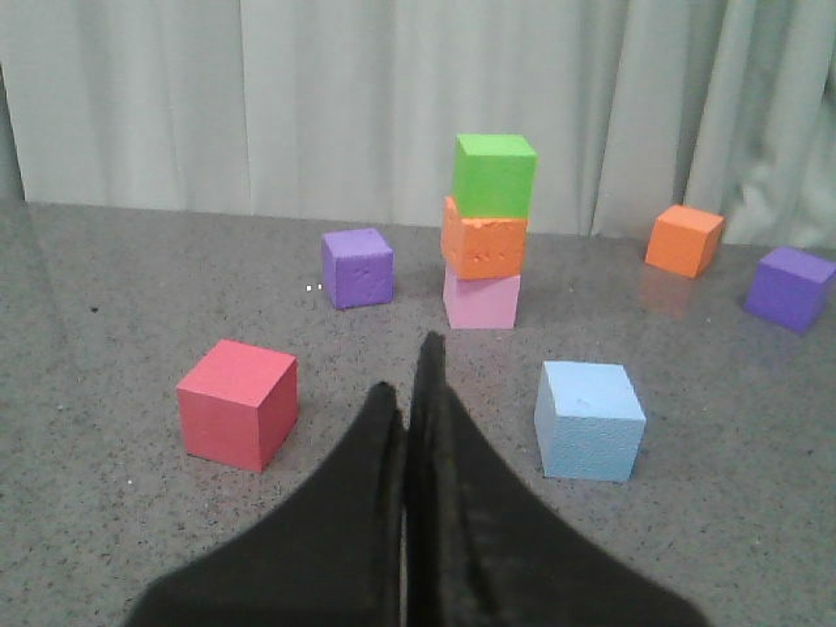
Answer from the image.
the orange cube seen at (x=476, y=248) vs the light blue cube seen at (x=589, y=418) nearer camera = light blue cube
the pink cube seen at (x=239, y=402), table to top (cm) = 6
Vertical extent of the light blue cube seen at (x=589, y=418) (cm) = 6
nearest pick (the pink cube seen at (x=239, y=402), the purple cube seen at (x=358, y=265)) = pink cube
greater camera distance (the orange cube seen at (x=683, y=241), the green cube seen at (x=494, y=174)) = orange cube
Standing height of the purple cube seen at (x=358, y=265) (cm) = 6
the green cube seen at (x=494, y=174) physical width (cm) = 7
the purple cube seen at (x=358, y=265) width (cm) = 7
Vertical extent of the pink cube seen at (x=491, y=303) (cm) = 5
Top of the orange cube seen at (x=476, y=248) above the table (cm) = 12
